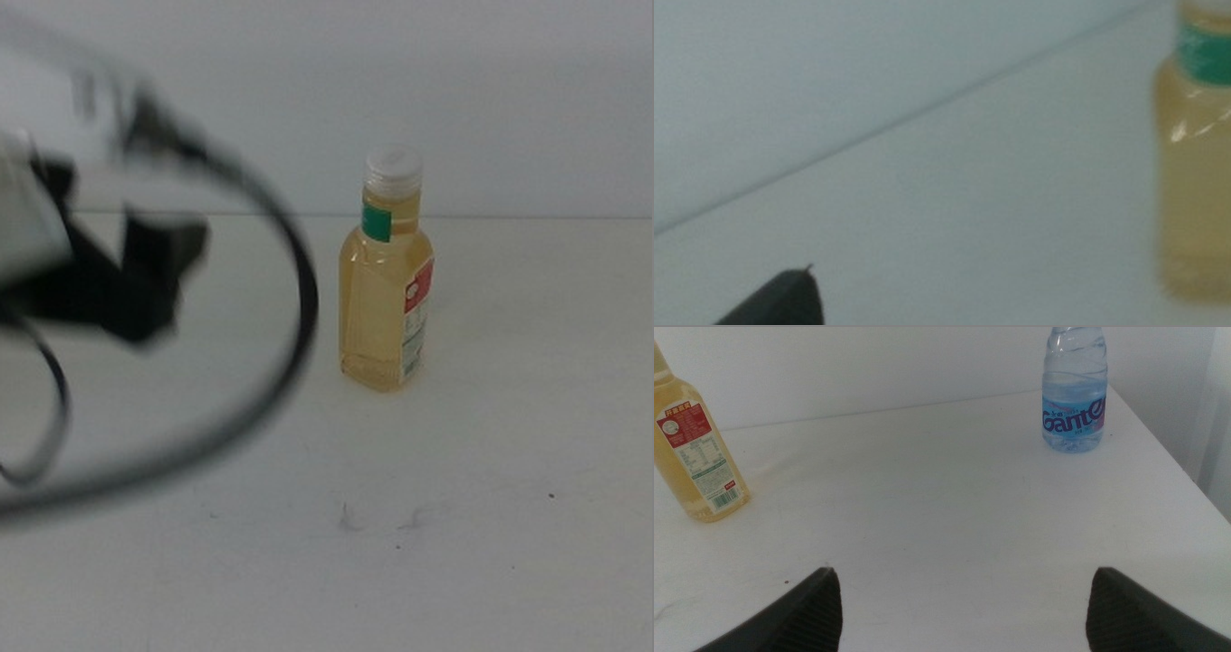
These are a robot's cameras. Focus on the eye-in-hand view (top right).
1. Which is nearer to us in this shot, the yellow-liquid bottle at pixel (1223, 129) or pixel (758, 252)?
the yellow-liquid bottle at pixel (1223, 129)
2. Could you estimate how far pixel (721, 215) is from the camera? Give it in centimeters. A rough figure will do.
53 centimeters
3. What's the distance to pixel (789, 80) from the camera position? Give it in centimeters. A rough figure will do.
50 centimeters
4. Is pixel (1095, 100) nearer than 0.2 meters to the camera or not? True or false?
false
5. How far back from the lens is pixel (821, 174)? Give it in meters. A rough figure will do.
0.53 meters
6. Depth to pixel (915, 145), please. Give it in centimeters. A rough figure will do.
53 centimeters
